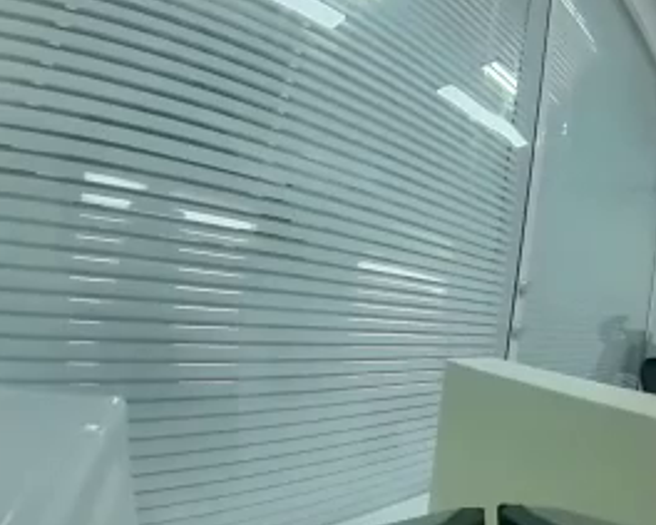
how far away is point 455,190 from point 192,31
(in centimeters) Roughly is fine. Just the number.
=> 47
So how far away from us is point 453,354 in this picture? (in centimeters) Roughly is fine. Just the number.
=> 65
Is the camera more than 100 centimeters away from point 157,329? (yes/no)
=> no
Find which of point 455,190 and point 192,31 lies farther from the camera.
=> point 455,190
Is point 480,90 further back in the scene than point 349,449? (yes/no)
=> yes
